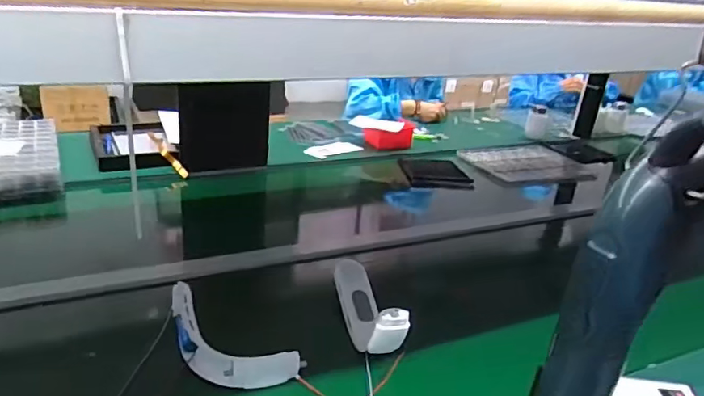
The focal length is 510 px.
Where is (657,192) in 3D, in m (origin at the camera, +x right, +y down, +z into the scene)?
(0.131, -0.002, 0.239)

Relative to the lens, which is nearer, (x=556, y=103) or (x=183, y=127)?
(x=183, y=127)

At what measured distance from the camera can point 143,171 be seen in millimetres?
1219

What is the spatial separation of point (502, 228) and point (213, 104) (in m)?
0.704

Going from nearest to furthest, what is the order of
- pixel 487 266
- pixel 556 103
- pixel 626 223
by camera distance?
pixel 626 223 → pixel 487 266 → pixel 556 103

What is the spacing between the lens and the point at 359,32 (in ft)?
1.110

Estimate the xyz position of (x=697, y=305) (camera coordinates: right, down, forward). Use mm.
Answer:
(441, 138, 715)

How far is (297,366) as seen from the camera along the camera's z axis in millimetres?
641

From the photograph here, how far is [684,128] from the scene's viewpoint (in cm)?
22.7

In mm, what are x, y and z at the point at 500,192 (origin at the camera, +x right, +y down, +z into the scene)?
(391, -14, 1424)

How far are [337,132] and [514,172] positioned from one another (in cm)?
57.4

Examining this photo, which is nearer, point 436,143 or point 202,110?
point 202,110

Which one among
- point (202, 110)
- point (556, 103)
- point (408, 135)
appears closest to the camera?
point (202, 110)

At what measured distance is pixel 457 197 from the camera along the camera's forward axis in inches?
55.86

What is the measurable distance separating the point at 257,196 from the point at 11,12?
1084 millimetres

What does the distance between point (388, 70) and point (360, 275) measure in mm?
516

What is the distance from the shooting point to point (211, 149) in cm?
123.8

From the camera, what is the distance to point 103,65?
27.6 cm

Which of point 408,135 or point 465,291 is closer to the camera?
point 465,291

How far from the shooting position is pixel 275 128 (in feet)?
5.691

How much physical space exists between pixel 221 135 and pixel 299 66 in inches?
37.18

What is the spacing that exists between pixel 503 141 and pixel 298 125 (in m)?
0.708

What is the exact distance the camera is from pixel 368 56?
34.6cm
